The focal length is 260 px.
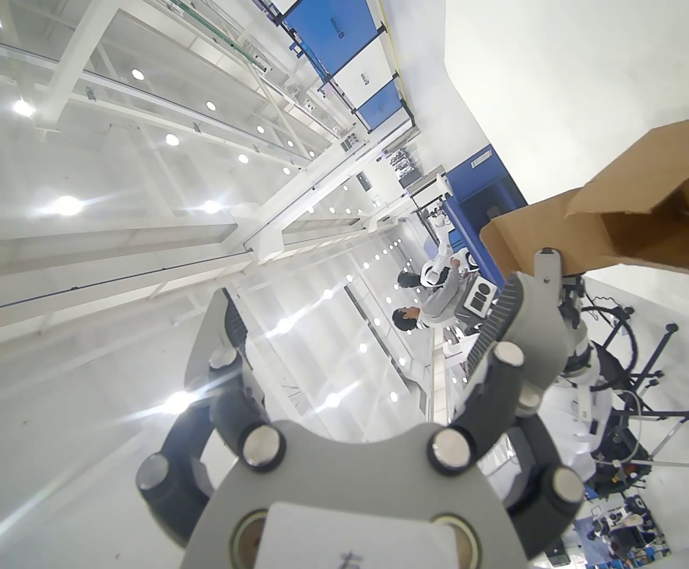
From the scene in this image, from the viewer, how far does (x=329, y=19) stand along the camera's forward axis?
3.19 metres

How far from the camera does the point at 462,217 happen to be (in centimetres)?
126.8

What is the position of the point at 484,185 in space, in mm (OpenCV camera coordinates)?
(595, -371, 1157)

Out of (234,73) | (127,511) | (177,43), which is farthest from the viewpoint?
(234,73)

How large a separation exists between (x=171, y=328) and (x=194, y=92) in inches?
159.84

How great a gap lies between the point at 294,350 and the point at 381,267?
388.6 cm

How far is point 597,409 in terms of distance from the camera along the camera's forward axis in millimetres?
303

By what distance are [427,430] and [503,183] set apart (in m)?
1.40

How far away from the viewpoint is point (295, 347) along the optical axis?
4311mm

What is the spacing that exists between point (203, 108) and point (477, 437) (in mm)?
5807

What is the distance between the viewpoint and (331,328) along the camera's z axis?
513.5cm

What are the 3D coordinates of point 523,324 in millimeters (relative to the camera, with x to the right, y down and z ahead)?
(54, 18, 80)

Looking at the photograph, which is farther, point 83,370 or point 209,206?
point 209,206

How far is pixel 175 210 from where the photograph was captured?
3587 millimetres

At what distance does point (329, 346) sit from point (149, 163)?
4.13 metres

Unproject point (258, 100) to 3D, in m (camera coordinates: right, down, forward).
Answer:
(-2.019, -3.589, 5.362)

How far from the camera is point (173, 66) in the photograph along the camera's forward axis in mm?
3987

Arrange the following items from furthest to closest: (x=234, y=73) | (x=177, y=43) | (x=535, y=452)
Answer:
(x=234, y=73) → (x=177, y=43) → (x=535, y=452)

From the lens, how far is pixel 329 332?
16.631 feet

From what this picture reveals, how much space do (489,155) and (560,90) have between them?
802 mm

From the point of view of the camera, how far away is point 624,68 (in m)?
0.21

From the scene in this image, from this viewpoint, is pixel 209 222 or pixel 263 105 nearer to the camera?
pixel 209 222
